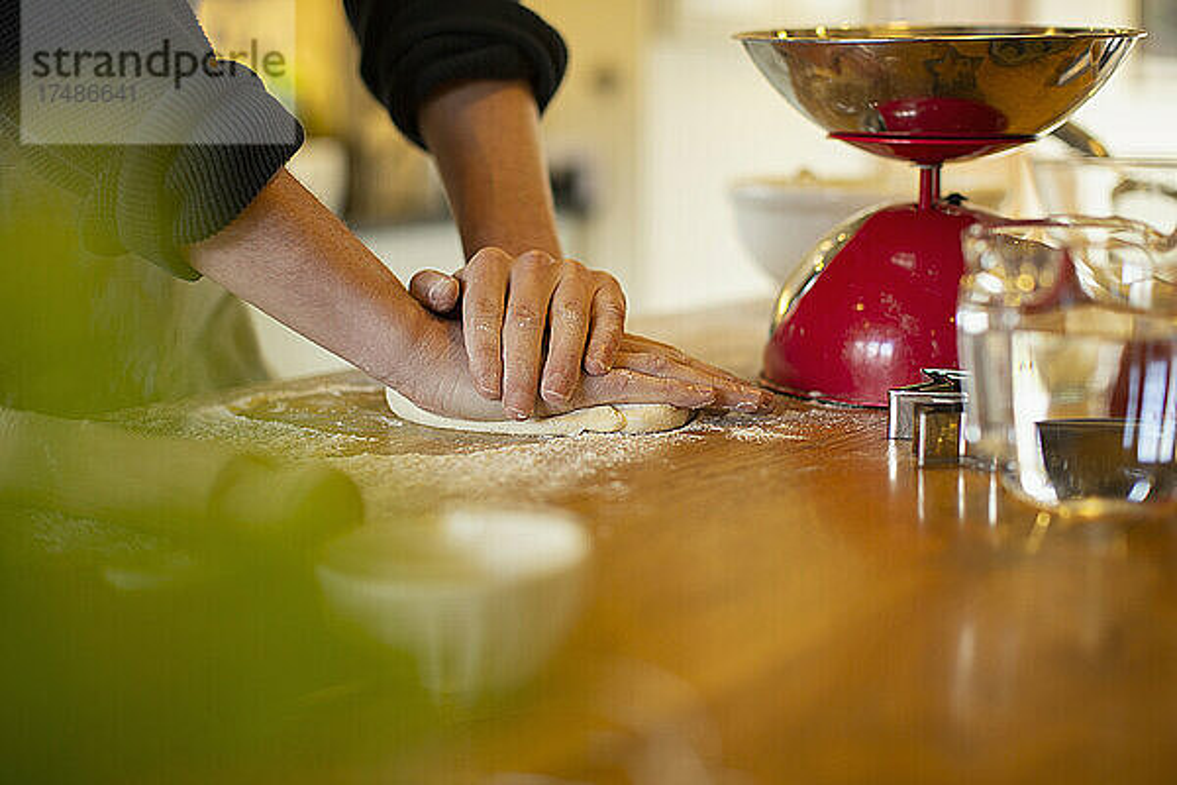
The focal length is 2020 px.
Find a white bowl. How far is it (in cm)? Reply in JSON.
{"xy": [461, 593], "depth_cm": 76.0}
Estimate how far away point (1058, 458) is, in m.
0.937
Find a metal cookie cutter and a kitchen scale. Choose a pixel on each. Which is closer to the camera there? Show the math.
Metal cookie cutter: at (930, 417), depth ≈ 103.4 cm
Kitchen scale: at (928, 128), depth ≈ 116.0 cm
Depths: 103.4 < 116.0
Closer to the camera: metal cookie cutter
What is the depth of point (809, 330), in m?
1.212
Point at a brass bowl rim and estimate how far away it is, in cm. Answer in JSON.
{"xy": [936, 32], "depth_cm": 125.5}
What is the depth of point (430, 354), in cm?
111.2
